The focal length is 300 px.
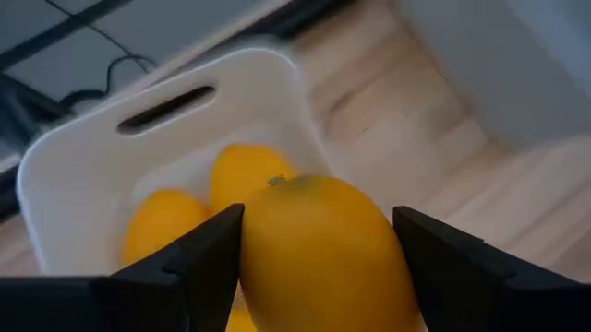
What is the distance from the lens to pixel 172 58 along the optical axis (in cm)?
21.7

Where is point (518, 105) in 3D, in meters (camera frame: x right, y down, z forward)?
(0.156, -0.045, 0.209)

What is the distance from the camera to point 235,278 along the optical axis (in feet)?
0.298

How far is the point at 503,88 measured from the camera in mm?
211

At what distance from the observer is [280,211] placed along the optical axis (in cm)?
8.9

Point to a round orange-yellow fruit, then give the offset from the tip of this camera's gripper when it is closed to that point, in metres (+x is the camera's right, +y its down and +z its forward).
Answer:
(319, 254), offset (-0.004, 0.004, -0.028)

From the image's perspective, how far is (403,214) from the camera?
9.9 cm

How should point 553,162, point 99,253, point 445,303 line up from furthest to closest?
point 553,162 > point 99,253 > point 445,303

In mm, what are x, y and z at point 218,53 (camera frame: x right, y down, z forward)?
(-58, -86, 219)

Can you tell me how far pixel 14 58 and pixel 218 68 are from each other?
17.4 cm

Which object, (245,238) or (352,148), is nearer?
(245,238)

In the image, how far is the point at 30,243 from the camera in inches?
7.86

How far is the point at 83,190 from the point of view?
0.656 feet

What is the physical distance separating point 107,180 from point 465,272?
0.723 ft

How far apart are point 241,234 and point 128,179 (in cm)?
15.4

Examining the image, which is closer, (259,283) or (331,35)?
(259,283)

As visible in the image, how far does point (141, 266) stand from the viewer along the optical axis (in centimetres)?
6.3

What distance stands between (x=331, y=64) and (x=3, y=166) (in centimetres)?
23.9
